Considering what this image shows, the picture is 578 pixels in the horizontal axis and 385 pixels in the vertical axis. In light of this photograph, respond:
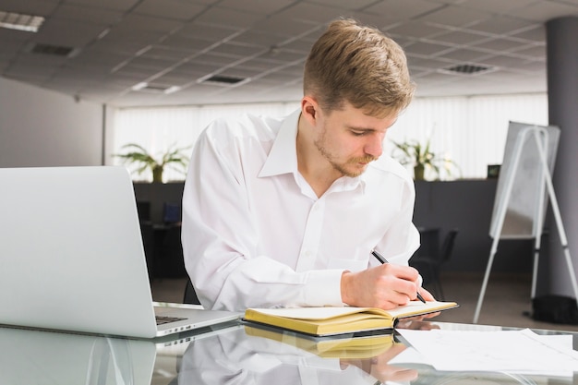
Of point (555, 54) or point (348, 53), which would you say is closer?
point (348, 53)

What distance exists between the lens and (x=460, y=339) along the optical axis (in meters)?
1.02

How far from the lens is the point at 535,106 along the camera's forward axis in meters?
10.3

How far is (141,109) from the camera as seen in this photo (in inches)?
467

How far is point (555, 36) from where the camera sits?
623cm

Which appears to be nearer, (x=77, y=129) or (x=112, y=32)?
(x=112, y=32)

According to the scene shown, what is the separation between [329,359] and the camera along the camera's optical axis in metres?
0.87

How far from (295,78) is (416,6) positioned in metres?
3.35

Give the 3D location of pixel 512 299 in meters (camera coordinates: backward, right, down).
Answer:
(-6.77, 2.44, 1.17)

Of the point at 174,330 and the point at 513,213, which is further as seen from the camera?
the point at 513,213

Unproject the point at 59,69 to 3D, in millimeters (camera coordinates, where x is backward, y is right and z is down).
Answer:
(-8664, -3199, -1712)

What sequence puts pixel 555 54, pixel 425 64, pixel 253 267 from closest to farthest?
pixel 253 267
pixel 555 54
pixel 425 64

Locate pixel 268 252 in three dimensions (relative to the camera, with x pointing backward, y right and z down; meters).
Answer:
(-1.58, -0.05, 0.15)

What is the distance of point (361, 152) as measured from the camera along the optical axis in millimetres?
1435

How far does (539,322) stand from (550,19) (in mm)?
3056

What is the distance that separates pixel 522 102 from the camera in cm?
1033

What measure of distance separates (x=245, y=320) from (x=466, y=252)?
7649mm

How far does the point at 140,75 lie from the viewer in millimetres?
8953

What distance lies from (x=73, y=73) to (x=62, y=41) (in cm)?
183

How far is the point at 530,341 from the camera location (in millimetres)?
1019

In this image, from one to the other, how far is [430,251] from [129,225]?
6383mm

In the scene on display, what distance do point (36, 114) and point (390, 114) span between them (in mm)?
9941

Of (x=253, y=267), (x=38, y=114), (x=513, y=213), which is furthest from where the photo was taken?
(x=38, y=114)
